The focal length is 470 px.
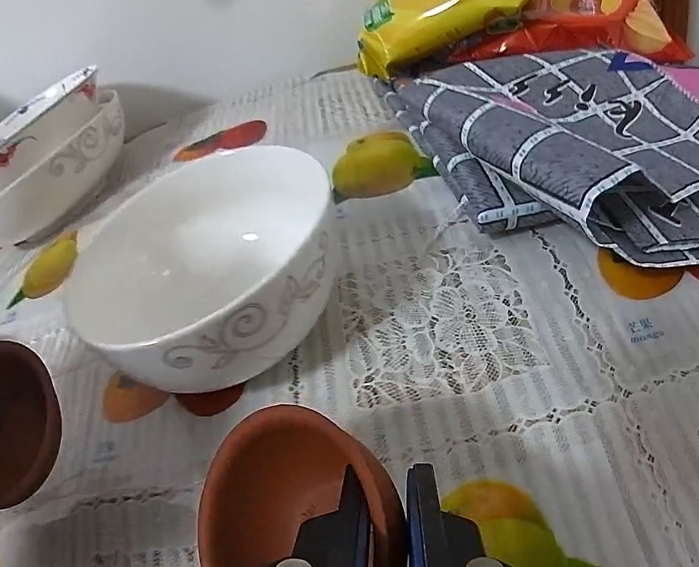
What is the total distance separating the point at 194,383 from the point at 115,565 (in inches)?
3.29

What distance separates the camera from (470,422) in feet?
0.521

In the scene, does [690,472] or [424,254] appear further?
[424,254]

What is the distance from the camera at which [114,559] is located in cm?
14.8

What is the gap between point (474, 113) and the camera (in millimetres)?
211

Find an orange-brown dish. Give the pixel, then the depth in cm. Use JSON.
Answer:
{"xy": [287, 495], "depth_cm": 11.4}

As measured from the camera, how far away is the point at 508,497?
13.6cm

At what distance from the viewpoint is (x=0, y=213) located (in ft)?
0.986

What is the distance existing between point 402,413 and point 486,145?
121 mm

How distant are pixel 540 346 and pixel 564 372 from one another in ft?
0.048

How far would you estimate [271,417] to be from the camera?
0.113 metres

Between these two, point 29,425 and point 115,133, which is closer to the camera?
point 29,425

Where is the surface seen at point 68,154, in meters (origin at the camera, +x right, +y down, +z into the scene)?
(-0.218, -0.108, 0.314)

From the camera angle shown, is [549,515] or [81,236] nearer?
[549,515]

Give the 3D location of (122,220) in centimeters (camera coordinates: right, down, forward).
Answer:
(-11.1, -3.4, 21.4)

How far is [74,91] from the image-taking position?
1.039 feet

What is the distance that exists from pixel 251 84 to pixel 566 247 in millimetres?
392

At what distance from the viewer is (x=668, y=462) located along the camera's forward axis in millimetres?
127
